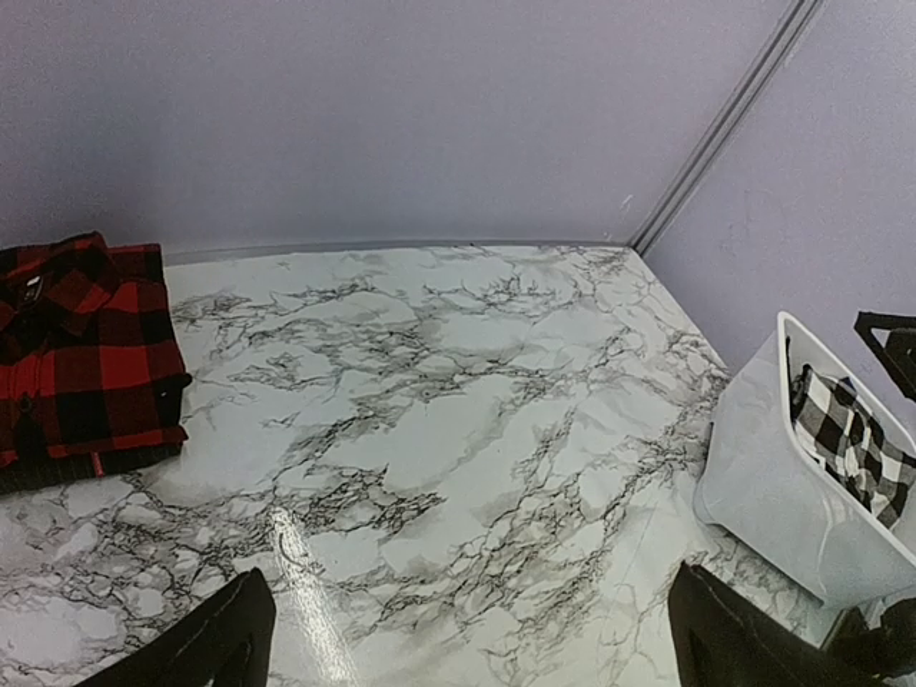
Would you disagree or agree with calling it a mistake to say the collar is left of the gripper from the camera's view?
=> disagree
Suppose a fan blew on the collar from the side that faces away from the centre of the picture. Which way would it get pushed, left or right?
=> right
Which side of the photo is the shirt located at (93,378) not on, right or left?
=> right
